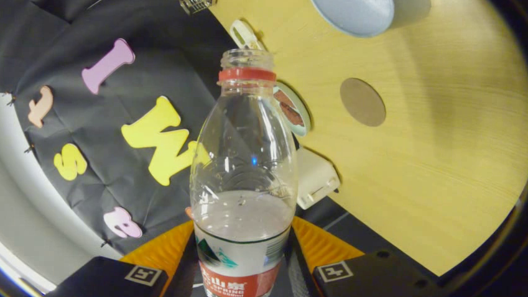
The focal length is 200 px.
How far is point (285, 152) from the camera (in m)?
0.098
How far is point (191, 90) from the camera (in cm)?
77.4
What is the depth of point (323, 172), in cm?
54.4
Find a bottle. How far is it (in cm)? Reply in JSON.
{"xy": [242, 179], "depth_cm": 9.1}
